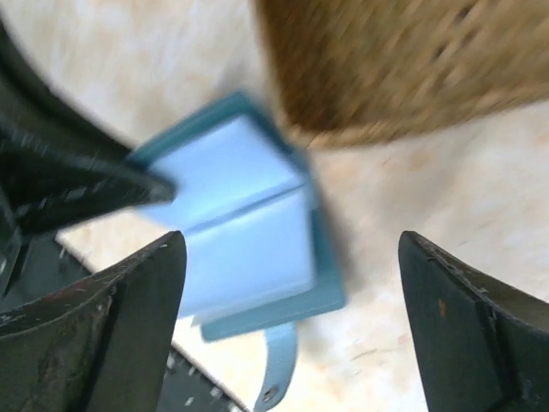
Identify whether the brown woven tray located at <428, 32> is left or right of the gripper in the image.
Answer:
right
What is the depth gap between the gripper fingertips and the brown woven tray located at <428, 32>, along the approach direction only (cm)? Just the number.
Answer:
12.8
